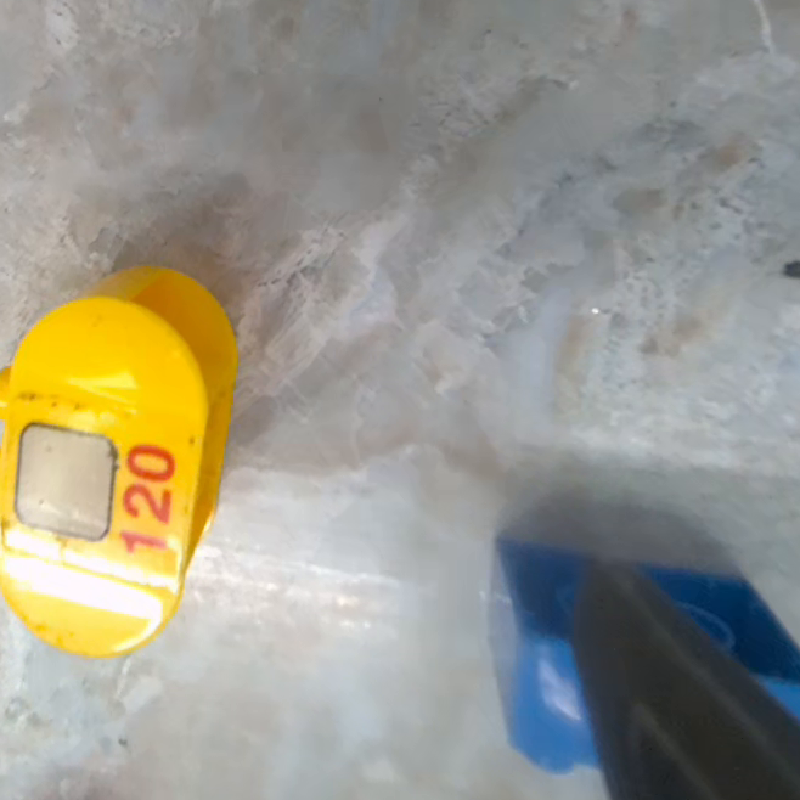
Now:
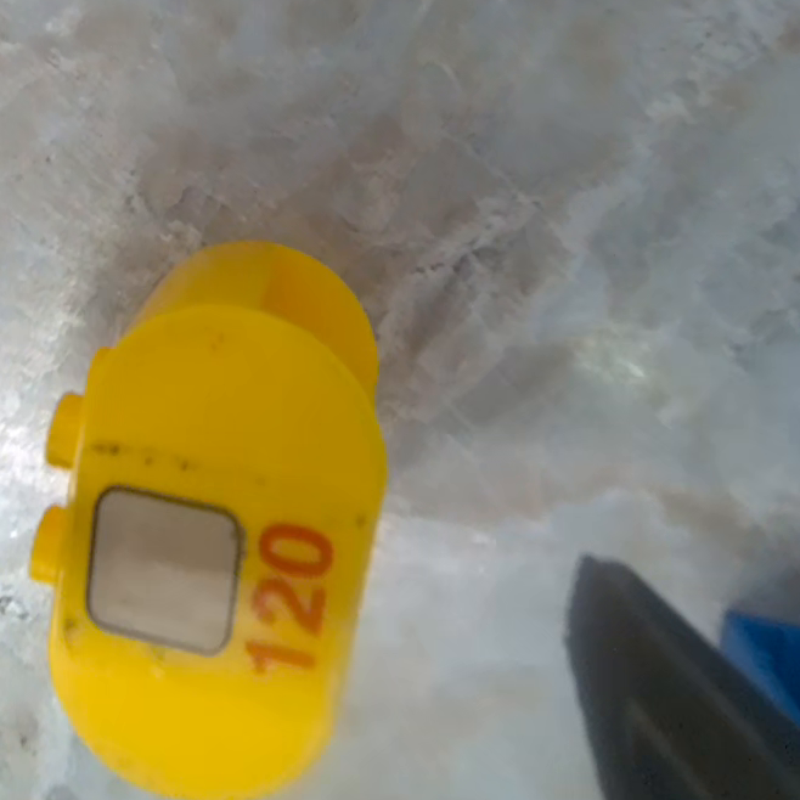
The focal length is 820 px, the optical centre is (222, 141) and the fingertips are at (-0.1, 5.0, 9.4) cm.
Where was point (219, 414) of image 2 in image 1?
[98, 368]
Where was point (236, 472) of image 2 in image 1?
[111, 409]
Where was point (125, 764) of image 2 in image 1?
[42, 627]
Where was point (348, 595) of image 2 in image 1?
[186, 493]
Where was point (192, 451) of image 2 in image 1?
[82, 396]
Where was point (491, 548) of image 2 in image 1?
[326, 492]
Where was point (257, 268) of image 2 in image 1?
[143, 280]
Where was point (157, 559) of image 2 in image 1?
[60, 475]
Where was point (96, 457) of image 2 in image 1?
[20, 403]
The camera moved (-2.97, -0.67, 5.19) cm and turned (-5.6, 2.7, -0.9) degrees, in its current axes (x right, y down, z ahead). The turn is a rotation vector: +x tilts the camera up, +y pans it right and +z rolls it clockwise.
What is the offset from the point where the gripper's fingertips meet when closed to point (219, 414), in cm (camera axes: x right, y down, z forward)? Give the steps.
In image 1: (98, 368)
Lens distortion: small
Corrected for the turn = (98, 368) rotated by (5.6, -2.7, 0.9) degrees = (58, 283)
Disparity in x = 58 − 219 = -161 px
Pixels from centre = 58 − 222 = -164 px
Depth = (focal length × move right − pixels from centre × move ahead) ÷ disparity = (820 × (-2.97) − (-164) × 5.19) ÷ (-161) = (-2435.4 − (-851.16)) ÷ (-161) = -1584.24 ÷ (-161) = 9.8 cm
Right of the camera ≈ 0.0 cm
Down from the camera ≈ 3.1 cm
From the fingertips = (right, down, depth) − fingertips = (0.0, 3.1, 9.8) − (-0.1, 5.0, 9.4) = (0.1, -1.9, 0.4) cm
Is that point where the fingertips would close? maybe
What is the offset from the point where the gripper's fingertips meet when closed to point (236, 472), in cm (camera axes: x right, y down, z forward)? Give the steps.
In image 1: (111, 409)
Lens distortion: small
Corrected for the turn = (111, 409) rotated by (5.6, -2.7, 0.9) degrees = (71, 322)
Disparity in x = 71 − 236 = -165 px
Pixels from centre = 71 − 222 = -151 px
Depth = (focal length × move right − pixels from centre × move ahead) ÷ disparity = (820 × (-2.97) − (-151) × 5.19) ÷ (-165) = (-2435.4 − (-783.69)) ÷ (-165) = -1651.71 ÷ (-165) = 10.0 cm
Right of the camera ≈ 0.2 cm
Down from the camera ≈ 3.8 cm
From the fingertips = (right, down, depth) − fingertips = (0.2, 3.8, 10.0) − (-0.1, 5.0, 9.4) = (0.3, -1.2, 0.6) cm
Is that point where the fingertips would close? maybe
